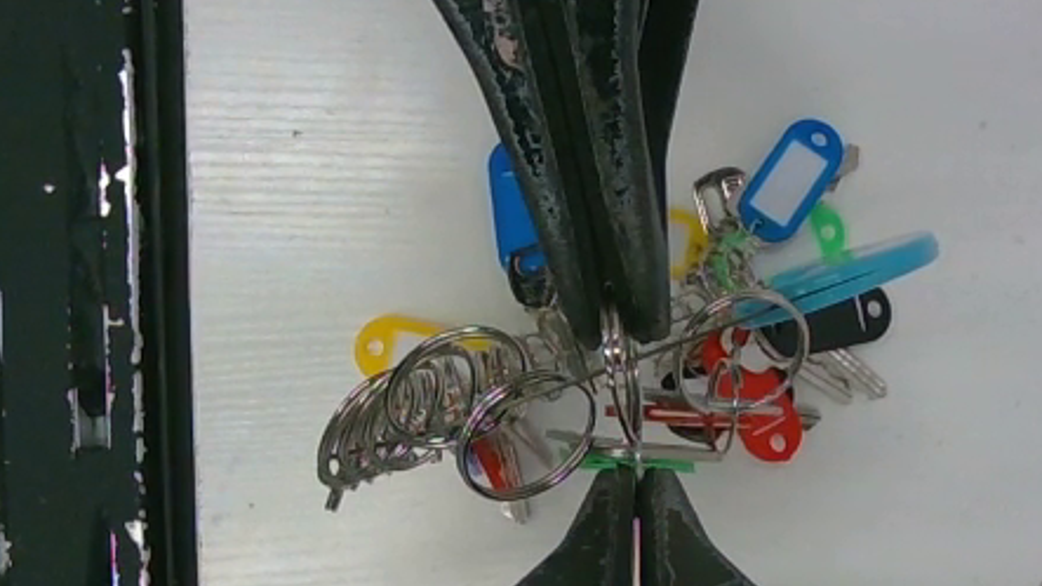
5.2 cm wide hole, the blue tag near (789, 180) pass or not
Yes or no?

Yes.

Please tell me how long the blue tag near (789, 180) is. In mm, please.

46 mm.

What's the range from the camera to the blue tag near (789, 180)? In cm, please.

30.9 cm.

